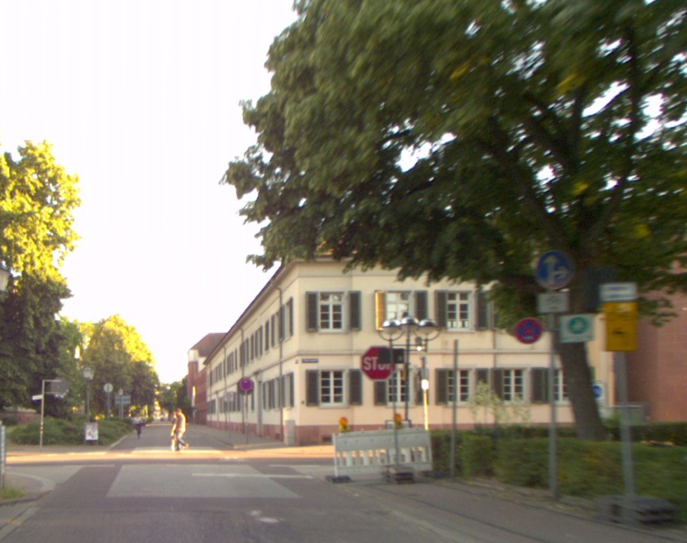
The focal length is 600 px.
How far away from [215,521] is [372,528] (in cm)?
235

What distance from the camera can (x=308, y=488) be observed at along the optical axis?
1317 cm

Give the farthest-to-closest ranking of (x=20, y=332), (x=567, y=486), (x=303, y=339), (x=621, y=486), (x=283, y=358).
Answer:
(x=20, y=332)
(x=283, y=358)
(x=303, y=339)
(x=567, y=486)
(x=621, y=486)

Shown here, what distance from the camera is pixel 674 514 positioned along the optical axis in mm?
8560

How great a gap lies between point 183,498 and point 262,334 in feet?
91.7

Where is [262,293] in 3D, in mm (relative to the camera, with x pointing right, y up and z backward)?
(-4651, -1035, -34830)

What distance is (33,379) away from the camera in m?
33.1

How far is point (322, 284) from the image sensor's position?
2835 centimetres

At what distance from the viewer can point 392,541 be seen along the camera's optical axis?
26.0ft

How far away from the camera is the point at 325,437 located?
88.8ft

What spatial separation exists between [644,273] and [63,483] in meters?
13.0

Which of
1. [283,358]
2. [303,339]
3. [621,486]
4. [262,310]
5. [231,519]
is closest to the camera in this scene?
[231,519]

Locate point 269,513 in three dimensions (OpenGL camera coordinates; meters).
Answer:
(-1.13, -3.90, -9.49)

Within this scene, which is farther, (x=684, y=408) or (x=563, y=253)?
(x=684, y=408)

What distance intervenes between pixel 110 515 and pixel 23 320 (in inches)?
1163

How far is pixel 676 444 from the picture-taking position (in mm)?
17686

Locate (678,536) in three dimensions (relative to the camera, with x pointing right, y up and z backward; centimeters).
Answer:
(376, -314, -801)

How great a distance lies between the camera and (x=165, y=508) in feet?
30.6

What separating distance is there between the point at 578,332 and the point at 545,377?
2088 centimetres

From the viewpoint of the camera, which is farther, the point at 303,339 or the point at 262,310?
the point at 262,310

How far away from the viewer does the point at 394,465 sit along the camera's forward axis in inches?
547

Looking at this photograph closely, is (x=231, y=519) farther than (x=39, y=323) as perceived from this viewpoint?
No

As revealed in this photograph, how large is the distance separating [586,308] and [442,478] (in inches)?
183
